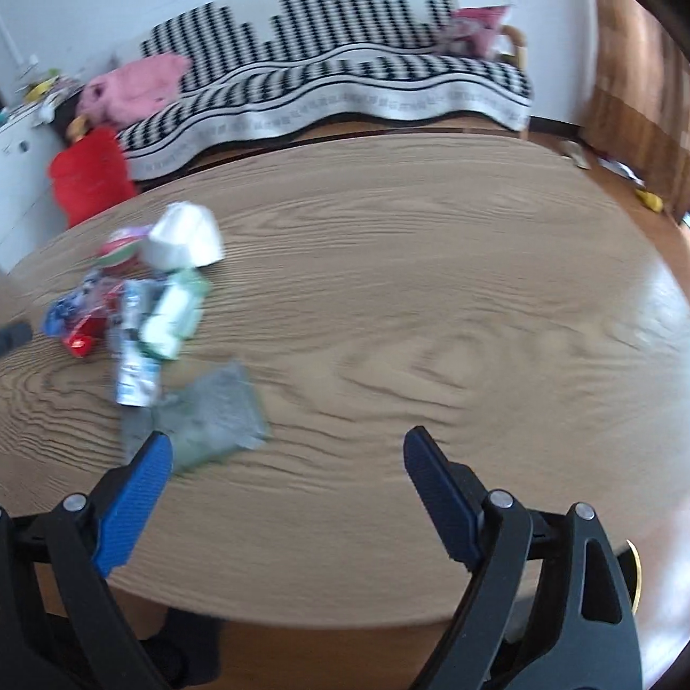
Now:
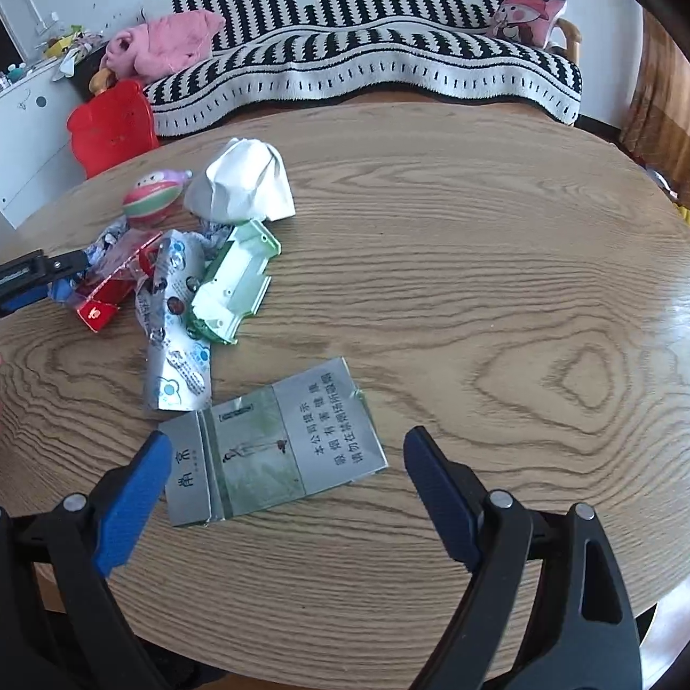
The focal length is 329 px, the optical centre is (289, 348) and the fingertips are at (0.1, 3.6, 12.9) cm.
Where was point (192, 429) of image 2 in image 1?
[143, 418]
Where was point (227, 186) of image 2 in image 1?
[165, 244]
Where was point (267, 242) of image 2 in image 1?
[200, 283]
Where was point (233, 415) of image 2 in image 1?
[170, 407]
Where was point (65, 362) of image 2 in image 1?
[57, 383]
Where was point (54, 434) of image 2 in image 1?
[49, 437]
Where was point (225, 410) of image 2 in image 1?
[165, 404]
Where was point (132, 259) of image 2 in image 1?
[105, 301]
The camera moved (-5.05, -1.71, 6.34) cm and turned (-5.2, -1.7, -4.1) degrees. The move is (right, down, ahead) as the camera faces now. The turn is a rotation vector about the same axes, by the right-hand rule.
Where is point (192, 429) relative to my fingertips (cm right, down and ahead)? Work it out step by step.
In image 1: (143, 418)
Lens distortion: large, but it mostly cancels out here
With the camera's turn undone = (143, 418) rotated by (5.2, 1.7, 4.1) degrees = (153, 377)
Shift in y = 377 - 429 = -52 px
Pixels from centre = 377 - 348 = 29 px
Depth = (focal length · move down - pixels from centre · move ahead) / shift = (329 · (-1.71) - 29 · 6.34) / (-52) = (-562.59 - 183.86) / (-52) = -746.45 / (-52) = 14.4 cm
Right of the camera ≈ -4.5 cm
Down from the camera ≈ 3.7 cm
From the fingertips = (right, down, depth) - fingertips = (-4.5, 3.7, 14.4) - (0.1, 3.6, 12.9) = (-4.6, 0.1, 1.5) cm
Would closing now pinch that exact spot? maybe
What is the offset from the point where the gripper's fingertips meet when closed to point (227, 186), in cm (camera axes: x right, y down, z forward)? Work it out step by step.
In image 1: (165, 244)
Lens distortion: too large to triangulate
Estimated depth ≈ 18.9 cm
Right of the camera ≈ -4.0 cm
Down from the camera ≈ -10.4 cm
From the fingertips = (right, down, depth) - fingertips = (-4.0, -10.4, 18.9) - (0.1, 3.6, 12.9) = (-4.1, -14.0, 6.0) cm
Would closing now pinch that exact spot? no
